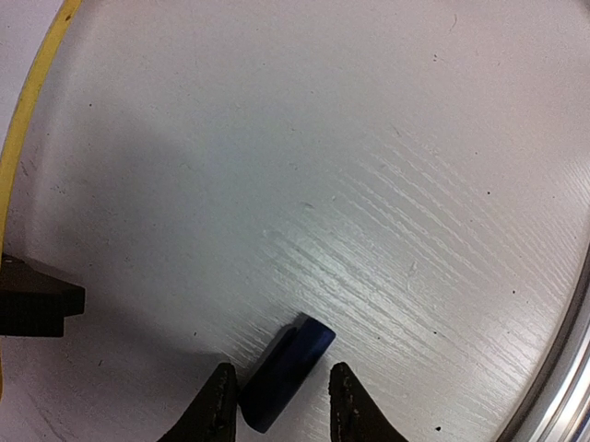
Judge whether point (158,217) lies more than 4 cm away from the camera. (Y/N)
Y.
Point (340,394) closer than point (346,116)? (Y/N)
Y.
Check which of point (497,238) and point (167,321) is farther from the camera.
Point (497,238).
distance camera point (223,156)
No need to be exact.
10 cm.
